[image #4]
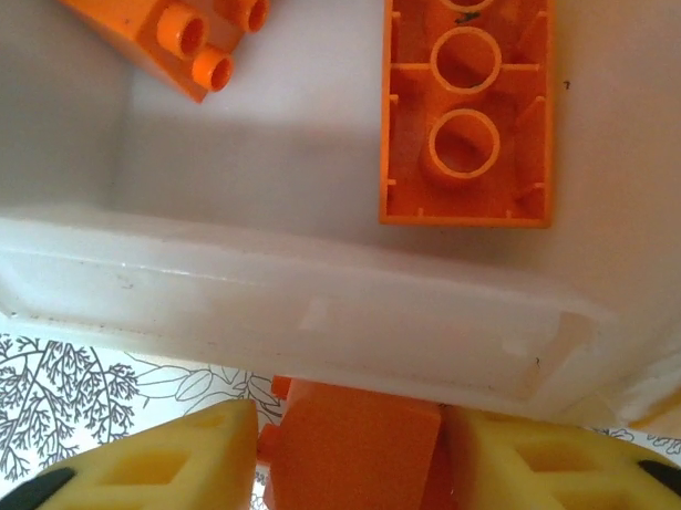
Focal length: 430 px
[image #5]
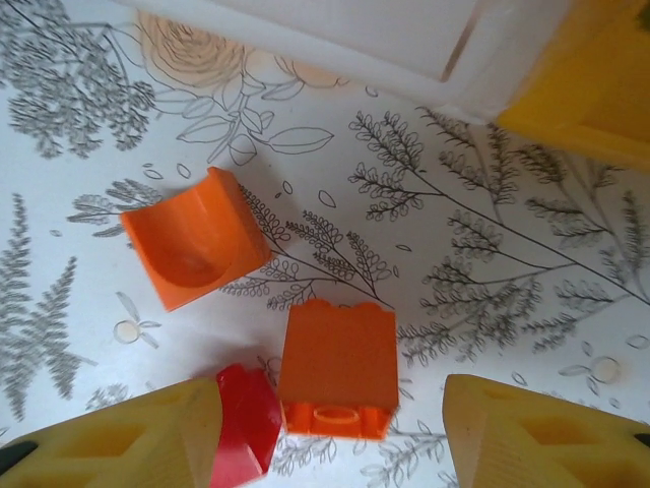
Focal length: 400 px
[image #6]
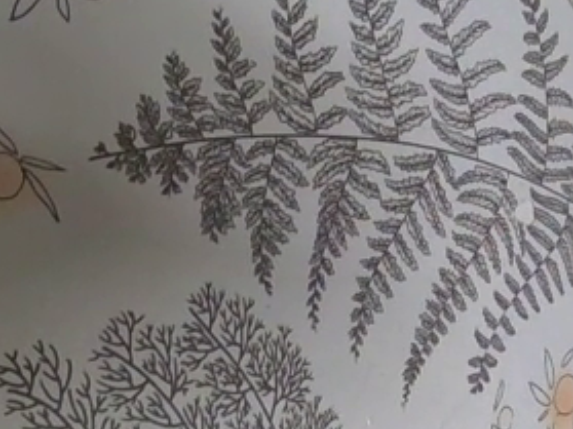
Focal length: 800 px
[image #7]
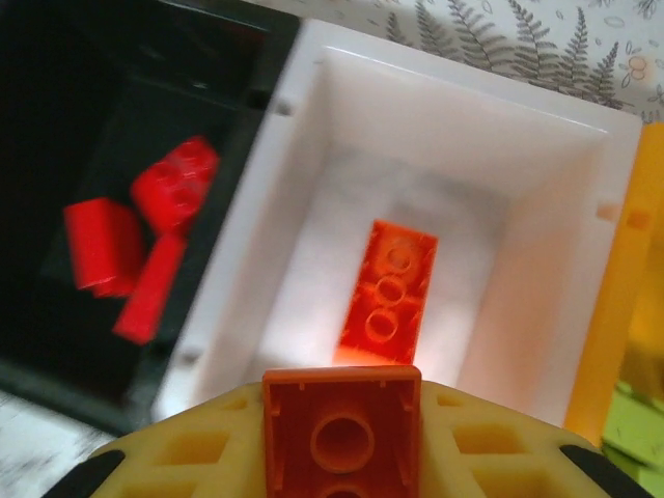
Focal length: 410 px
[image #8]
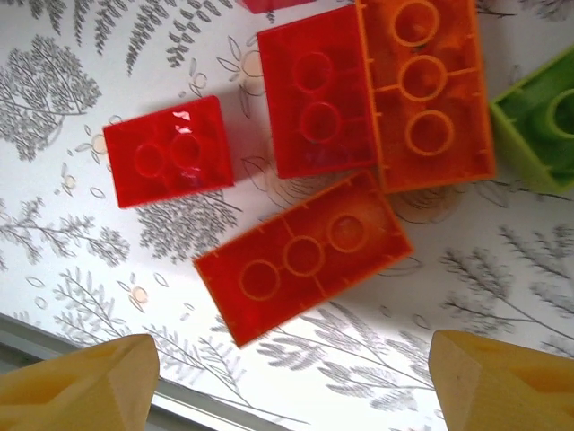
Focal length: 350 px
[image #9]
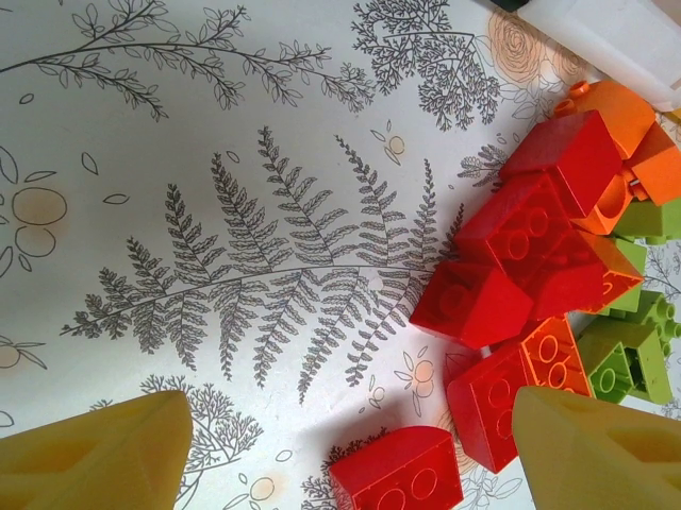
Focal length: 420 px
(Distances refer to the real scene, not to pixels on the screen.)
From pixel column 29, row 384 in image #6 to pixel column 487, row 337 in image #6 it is 4 inches.
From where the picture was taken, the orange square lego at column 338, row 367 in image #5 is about 4 inches away.
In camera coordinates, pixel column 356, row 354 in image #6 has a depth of 6 inches.
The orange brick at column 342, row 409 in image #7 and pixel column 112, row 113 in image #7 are 8 inches apart.
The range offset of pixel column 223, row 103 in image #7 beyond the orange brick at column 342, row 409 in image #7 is 5 inches.
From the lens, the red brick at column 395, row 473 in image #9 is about 6 inches away.
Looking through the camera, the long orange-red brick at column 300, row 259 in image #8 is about 4 inches away.
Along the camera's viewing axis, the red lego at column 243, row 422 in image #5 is 4 inches out.
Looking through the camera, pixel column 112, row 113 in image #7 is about 9 inches away.
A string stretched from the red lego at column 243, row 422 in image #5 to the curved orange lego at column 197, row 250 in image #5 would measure 2 inches.
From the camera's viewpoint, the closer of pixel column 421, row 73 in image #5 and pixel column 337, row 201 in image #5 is pixel column 421, row 73 in image #5.
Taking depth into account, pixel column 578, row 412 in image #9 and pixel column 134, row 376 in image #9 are 5 inches apart.
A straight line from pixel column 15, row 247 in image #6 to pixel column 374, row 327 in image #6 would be 3 inches long.
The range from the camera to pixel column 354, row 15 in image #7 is 9 inches.
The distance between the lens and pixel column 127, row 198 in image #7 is 8 inches.
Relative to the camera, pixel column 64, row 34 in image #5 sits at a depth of 5 inches.
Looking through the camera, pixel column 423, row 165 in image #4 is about 3 inches away.
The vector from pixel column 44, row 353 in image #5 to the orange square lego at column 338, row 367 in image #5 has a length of 4 inches.
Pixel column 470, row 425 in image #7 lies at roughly 3 inches from the camera.
